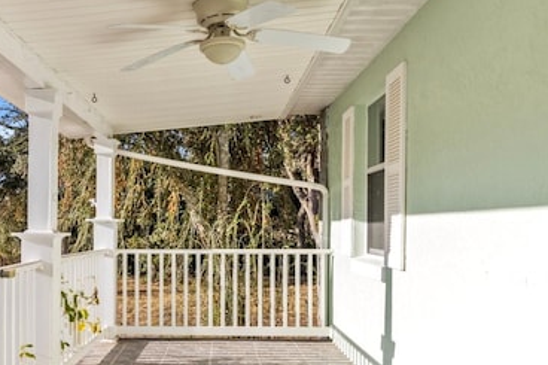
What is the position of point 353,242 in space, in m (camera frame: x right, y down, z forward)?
(0.74, 0.56, 5.51)

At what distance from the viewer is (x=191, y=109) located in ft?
18.8

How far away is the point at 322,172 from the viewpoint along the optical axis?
684cm

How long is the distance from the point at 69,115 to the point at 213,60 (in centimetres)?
201

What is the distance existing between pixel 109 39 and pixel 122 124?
2688 mm

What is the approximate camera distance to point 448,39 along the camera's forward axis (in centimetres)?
327

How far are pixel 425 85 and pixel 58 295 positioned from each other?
2683 millimetres

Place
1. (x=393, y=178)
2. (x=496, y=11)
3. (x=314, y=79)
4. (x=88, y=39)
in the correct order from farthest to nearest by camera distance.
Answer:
1. (x=314, y=79)
2. (x=393, y=178)
3. (x=88, y=39)
4. (x=496, y=11)

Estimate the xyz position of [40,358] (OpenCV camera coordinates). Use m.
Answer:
(-1.54, 1.16, 3.60)

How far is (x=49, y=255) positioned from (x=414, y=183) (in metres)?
2.39

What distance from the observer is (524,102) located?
2.46m

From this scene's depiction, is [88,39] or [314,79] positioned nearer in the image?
[88,39]

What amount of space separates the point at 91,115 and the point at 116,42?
69.4 inches

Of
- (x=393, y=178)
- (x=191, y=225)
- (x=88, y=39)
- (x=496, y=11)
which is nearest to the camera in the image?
(x=496, y=11)

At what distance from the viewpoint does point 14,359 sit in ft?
10.5

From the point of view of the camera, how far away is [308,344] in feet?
19.5

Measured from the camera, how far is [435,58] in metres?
3.45

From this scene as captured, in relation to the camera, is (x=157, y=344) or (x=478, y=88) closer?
(x=478, y=88)

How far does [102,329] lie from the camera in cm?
573

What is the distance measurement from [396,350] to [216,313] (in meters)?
3.85

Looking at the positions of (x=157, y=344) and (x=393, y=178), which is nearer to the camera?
(x=393, y=178)

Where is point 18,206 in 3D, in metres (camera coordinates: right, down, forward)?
(-4.61, 0.42, 10.00)

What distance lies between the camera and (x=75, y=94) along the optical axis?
4.58 m
